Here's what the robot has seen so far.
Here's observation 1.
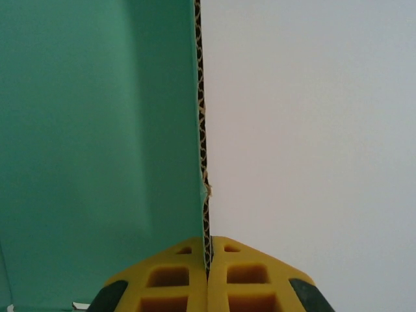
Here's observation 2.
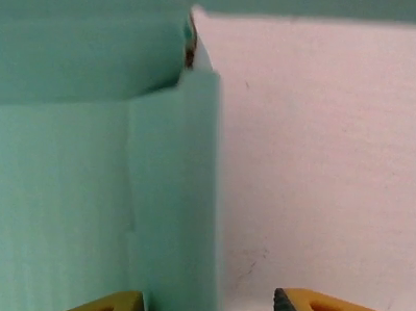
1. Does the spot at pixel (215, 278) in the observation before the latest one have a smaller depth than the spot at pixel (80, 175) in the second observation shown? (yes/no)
yes
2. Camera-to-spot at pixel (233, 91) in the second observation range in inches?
4.5 inches
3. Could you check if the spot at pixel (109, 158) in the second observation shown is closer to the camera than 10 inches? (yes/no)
yes
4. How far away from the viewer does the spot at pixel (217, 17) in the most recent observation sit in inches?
4.5 inches
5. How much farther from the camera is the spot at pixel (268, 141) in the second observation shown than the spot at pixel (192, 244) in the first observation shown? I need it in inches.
1.1 inches
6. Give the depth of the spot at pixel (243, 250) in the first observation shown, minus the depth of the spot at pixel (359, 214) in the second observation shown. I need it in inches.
-1.3 inches
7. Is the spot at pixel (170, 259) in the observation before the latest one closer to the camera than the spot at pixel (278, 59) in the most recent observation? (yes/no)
yes
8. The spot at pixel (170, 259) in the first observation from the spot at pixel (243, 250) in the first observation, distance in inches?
0.9 inches
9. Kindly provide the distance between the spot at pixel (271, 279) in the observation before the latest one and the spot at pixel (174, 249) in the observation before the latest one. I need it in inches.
1.3 inches
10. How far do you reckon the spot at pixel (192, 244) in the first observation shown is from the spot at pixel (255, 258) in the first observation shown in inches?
0.9 inches
